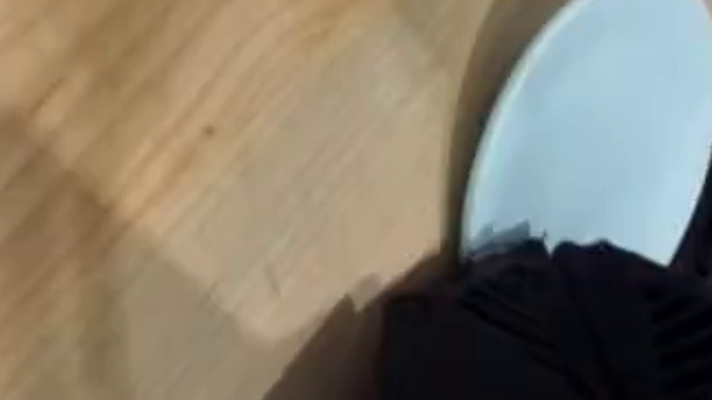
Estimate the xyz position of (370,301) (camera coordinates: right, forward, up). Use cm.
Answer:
(0.3, 16.4, -2.1)

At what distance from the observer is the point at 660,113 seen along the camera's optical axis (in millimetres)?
208

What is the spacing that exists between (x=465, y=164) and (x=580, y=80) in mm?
38

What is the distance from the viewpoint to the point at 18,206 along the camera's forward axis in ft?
0.303

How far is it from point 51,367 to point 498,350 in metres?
0.080

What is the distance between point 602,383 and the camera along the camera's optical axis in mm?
145

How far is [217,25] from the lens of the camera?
0.116 meters

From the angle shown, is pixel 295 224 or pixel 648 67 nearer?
pixel 295 224

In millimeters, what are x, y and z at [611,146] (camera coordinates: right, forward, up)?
(65, 205, 14)

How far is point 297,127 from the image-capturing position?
0.136 meters

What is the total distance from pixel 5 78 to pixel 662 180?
175mm

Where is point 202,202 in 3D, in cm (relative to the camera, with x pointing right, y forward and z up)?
(-2.2, 11.8, 0.0)

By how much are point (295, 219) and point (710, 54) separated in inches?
5.21

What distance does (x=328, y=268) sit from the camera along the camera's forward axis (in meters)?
0.149

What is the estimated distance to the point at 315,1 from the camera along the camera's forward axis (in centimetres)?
13.5

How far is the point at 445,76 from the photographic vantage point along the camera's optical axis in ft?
0.589

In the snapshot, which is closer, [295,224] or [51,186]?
[51,186]

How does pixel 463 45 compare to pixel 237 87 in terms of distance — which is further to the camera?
pixel 463 45

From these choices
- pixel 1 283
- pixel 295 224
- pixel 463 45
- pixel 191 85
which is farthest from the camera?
pixel 463 45

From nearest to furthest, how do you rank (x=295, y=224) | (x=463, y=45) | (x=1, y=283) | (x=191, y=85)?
(x=1, y=283), (x=191, y=85), (x=295, y=224), (x=463, y=45)

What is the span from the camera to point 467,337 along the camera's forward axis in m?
0.151

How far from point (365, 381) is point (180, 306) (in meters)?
0.061

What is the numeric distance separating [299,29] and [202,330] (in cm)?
5.1
